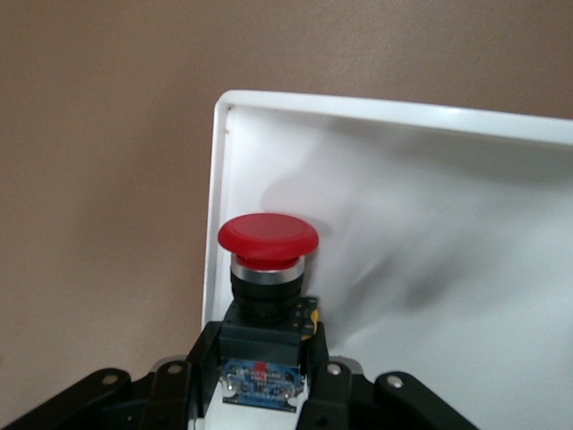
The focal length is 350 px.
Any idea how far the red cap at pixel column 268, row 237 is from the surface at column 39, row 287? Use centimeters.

Looks like 37.1 cm.

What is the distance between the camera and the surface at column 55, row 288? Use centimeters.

The depth is 37.4 cm.

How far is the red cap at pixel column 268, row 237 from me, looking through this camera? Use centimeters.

That's 13.1 cm.

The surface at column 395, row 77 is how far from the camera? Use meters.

Looks like 0.256 m.

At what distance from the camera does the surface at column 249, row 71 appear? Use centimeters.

Estimated at 27.5 cm.

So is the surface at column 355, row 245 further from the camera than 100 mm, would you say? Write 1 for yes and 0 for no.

1

